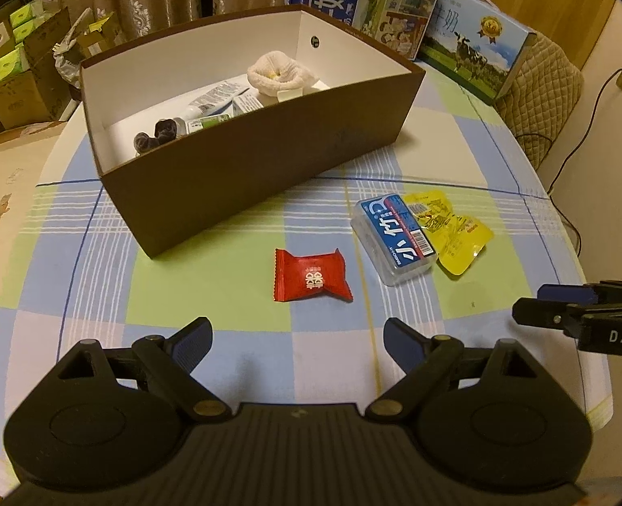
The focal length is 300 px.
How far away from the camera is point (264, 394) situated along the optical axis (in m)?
0.216

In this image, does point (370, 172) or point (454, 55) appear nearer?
point (370, 172)

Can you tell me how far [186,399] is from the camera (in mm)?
62

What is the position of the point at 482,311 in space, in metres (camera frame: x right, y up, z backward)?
(0.182, -0.062, -0.278)

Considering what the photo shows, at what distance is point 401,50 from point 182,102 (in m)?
0.446

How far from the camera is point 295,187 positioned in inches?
12.73

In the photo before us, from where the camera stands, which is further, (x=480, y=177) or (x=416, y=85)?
(x=480, y=177)

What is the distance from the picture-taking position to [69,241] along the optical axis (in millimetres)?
248

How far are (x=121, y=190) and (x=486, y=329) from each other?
0.349 metres

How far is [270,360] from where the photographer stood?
230 millimetres

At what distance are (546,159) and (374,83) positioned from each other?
940mm

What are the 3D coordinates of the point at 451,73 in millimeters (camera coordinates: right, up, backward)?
(312, 390, -521)

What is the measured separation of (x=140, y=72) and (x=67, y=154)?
0.154m

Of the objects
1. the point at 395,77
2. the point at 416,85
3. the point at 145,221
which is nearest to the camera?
the point at 145,221

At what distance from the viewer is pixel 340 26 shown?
0.332 metres

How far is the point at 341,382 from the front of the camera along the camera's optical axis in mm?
229

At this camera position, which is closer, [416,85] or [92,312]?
[92,312]

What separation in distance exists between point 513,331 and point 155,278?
37.3 centimetres

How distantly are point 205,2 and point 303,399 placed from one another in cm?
164.2

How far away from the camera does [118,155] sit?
1.013ft

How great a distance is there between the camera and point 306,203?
315 millimetres

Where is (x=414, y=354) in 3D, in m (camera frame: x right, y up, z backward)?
(0.041, -0.040, -0.109)

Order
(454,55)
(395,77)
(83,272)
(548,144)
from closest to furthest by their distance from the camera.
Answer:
(83,272)
(395,77)
(454,55)
(548,144)
